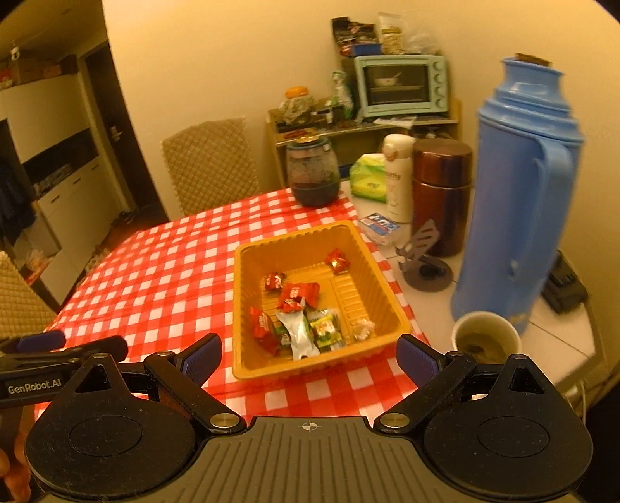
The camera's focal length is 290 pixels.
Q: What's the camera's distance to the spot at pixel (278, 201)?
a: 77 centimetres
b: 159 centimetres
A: a: 77 centimetres
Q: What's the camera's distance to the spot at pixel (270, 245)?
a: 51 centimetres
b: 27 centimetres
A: a: 51 centimetres
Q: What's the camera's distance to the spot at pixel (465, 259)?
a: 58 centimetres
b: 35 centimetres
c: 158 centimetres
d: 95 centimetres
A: b: 35 centimetres
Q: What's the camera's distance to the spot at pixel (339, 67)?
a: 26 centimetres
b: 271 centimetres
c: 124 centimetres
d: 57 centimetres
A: c: 124 centimetres
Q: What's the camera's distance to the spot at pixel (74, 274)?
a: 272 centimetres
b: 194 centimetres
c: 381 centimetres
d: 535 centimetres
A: b: 194 centimetres
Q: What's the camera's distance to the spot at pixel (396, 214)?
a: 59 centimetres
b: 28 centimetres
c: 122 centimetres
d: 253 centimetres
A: a: 59 centimetres
